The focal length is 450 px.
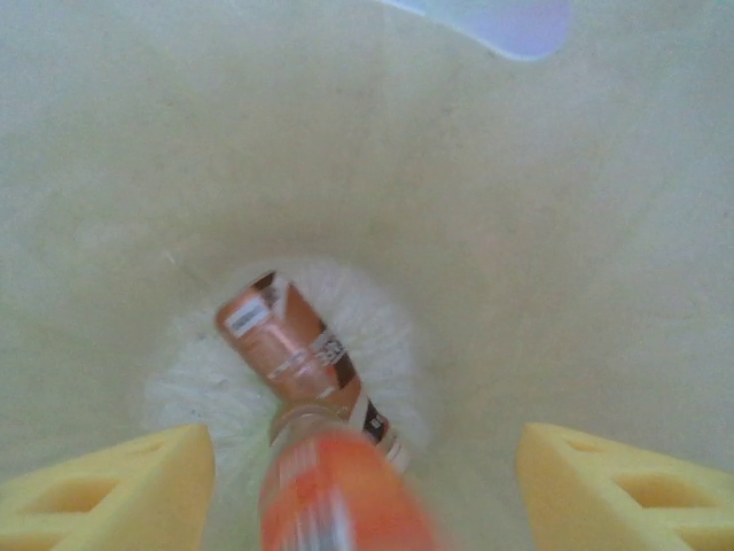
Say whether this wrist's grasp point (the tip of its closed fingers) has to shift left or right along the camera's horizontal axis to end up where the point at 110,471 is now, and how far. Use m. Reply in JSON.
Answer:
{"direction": "left", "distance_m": 0.040}

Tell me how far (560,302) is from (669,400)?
55 mm

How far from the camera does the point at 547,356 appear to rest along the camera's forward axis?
0.208 metres

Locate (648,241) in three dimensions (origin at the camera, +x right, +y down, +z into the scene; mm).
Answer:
(95, -12, 148)

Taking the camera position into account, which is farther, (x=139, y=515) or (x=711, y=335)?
(x=711, y=335)

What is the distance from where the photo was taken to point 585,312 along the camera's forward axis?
0.602 feet

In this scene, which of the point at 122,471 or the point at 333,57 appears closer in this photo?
the point at 122,471

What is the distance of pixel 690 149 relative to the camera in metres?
0.120

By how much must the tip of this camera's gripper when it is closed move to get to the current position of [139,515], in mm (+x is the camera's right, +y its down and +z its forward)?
(-33, -1, -29)

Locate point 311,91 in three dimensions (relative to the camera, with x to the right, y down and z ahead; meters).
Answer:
(-0.017, -0.063, 0.153)

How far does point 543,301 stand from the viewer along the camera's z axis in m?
0.201

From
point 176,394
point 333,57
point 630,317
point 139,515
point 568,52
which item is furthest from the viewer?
point 176,394

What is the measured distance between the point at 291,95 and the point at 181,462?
122 mm

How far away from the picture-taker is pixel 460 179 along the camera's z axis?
184mm

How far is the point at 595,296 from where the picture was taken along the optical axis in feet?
0.591

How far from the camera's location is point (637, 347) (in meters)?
0.165

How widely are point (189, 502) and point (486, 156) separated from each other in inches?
5.67

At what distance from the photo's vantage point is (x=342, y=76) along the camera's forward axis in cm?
14.7

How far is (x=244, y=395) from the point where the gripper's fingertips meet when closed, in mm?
251

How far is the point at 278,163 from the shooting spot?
0.192 m

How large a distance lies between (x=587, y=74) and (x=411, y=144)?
0.071 meters

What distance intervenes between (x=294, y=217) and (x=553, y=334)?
14.1 cm

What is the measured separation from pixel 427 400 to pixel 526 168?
0.203 m

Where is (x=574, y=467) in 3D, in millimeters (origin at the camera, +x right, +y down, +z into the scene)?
(34, 30, 70)

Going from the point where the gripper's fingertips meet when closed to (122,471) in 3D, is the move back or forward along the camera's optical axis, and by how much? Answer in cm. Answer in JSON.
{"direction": "back", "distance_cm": 2.3}

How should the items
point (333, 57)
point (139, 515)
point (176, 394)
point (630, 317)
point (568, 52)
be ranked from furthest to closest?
point (176, 394), point (630, 317), point (333, 57), point (568, 52), point (139, 515)
